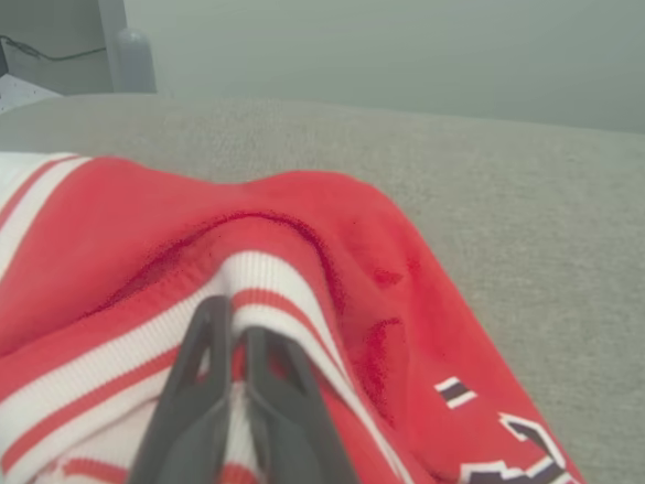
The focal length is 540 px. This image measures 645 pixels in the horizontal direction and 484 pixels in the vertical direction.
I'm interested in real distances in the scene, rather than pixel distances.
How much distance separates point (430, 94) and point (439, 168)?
32.5 centimetres

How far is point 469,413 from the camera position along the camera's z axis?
0.17 m

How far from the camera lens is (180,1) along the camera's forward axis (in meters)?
0.50

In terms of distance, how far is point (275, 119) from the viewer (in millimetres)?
308

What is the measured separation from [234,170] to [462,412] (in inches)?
6.12

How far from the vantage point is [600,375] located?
20.4 centimetres

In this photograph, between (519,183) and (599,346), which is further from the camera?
(519,183)

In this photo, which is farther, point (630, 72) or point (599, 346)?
point (630, 72)

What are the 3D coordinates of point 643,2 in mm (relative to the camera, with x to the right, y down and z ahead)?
(278, -209, 508)

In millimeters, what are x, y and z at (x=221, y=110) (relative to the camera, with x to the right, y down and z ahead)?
(-59, -77, 316)

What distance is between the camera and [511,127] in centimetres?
31.4

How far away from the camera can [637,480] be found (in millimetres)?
179

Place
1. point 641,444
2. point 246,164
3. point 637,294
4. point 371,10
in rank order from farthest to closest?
point 371,10 > point 246,164 > point 637,294 > point 641,444

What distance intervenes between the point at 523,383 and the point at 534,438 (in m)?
0.03

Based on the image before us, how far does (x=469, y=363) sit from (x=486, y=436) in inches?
1.10

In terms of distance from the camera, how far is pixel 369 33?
529 millimetres

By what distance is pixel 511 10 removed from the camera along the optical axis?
513mm

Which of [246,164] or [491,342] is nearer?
[491,342]

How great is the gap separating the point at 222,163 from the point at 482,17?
0.35 m

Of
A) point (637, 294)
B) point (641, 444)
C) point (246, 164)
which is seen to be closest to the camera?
point (641, 444)

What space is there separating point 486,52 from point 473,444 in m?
0.46

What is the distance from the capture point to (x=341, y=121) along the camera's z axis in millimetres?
309

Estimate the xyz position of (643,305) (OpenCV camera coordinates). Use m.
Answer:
(0.122, 0.025, 0.227)
